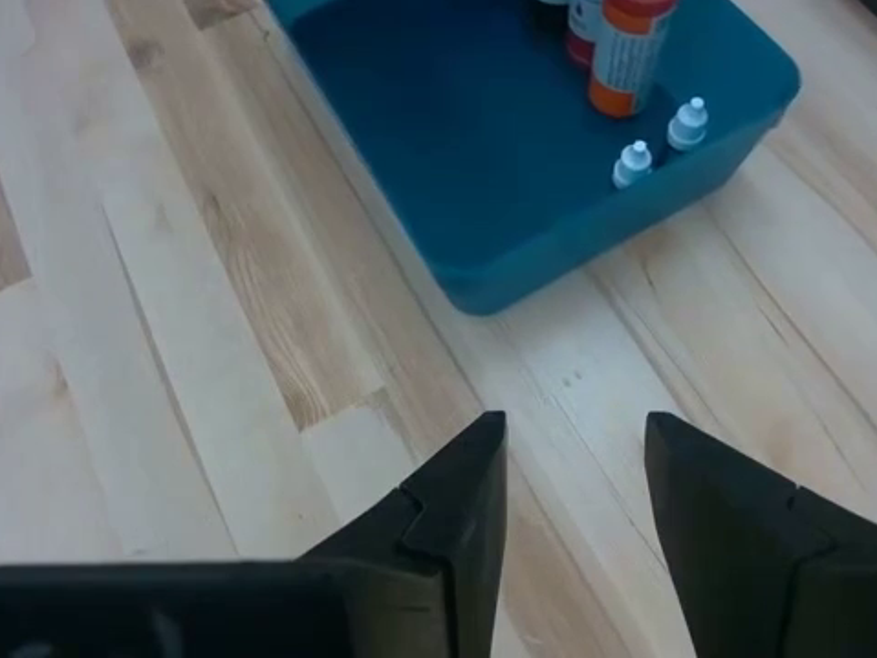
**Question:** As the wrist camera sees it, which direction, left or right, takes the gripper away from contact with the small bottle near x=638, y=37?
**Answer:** left

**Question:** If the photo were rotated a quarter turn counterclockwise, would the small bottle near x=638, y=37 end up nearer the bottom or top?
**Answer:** top

